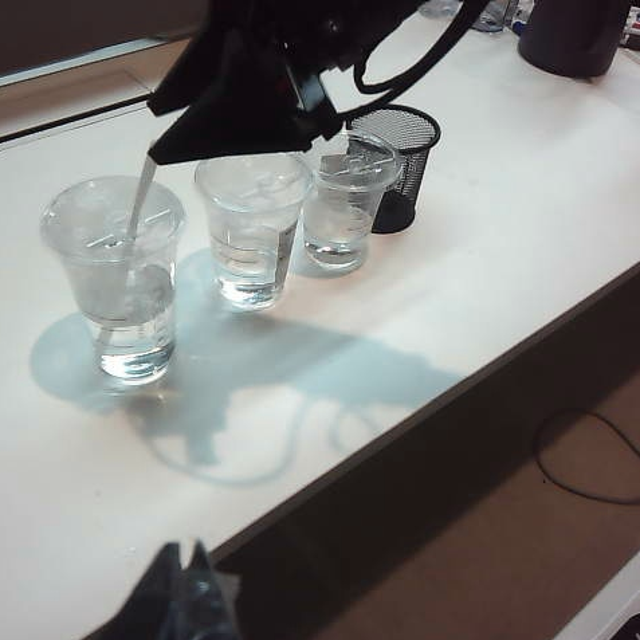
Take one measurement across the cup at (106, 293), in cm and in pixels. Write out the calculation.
True size ≈ 15.4 cm
Opposite edges: (101, 367), (115, 176)
Size in the image = √((115 − 101)² + (367 − 176)²) = 192 px
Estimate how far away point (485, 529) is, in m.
1.169
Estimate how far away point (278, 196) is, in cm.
48.0
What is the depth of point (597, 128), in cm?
80.7
